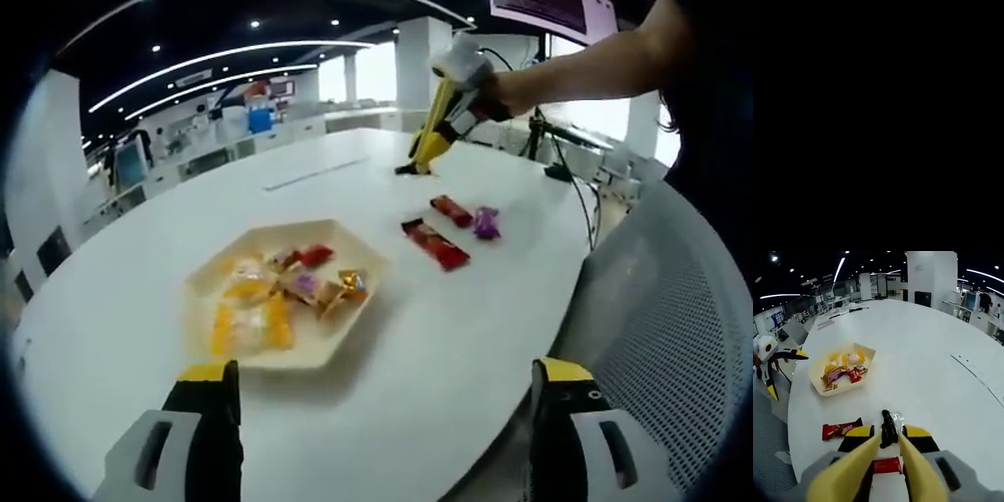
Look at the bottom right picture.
**Estimate the real-world distance between the surface at column 889, row 311 and the red bar located at column 841, row 429. Round it.**
88cm

**Check whether the distance from the camera to the red bar located at column 841, row 429 exceeds 11cm.**
yes

**How far would I have to move to get from the surface at column 799, row 347 to the surface at column 840, row 395 in a straight line? Round it.**
120cm

**camera distance: the surface at column 848, row 326 less than the surface at column 834, row 398?**
no

**Of the surface at column 966, row 391 and the surface at column 799, row 347, which one is farther from the camera?**
the surface at column 799, row 347

